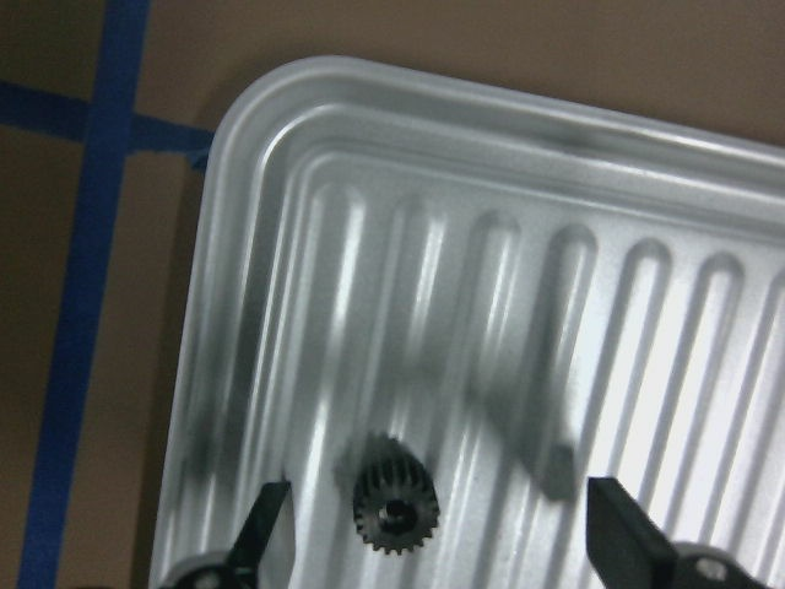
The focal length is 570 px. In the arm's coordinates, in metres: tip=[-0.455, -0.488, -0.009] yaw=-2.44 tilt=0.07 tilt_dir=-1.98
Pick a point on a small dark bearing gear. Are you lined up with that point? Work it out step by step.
Small dark bearing gear: pixel (396, 506)
Spot straight below the gripper: (437, 499)
Error right in the picture ≈ -0.012 m
Error up in the picture ≈ 0.006 m
Picture right, in the arm's axes = (cos(yaw), sin(yaw)) = (cos(-2.44), sin(-2.44)) = (-0.764, -0.645)
Picture up, in the arm's axes = (-sin(yaw), cos(yaw)) = (0.645, -0.764)
Move = error right × picture right + error up × picture up = -0.012 × (-0.764, -0.645) + 0.006 × (0.645, -0.764) = (0.013, 0.003) m
Goal = tip + move = (-0.455, -0.488) + (0.013, 0.003) = (-0.442, -0.485) m
Length of the move = √(0.013² + 0.003²) = 0.013 m
Lined up (within 0.02 m)? 0.013 < 0.02, so yes
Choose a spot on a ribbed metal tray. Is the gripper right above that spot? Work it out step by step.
Ribbed metal tray: pixel (530, 287)
Spot straight below the gripper: (437, 499)
Error right in the picture ≈ 0.024 m
Error up in the picture ≈ 0.060 m
Picture right, in the arm's axes = (cos(yaw), sin(yaw)) = (cos(-2.44), sin(-2.44)) = (-0.764, -0.645)
Picture up, in the arm's axes = (-sin(yaw), cos(yaw)) = (0.645, -0.764)
Move = error right × picture right + error up × picture up = 0.024 × (-0.764, -0.645) + 0.060 × (0.645, -0.764) = (0.020, -0.061) m
Goal = tip + move = (-0.455, -0.488) + (0.020, -0.061) = (-0.435, -0.549) m
Length of the move = √(0.020² + (-0.061)²) = 0.064 m
Lined up (within 0.02 m)? 0.064 ≥ 0.02, so no
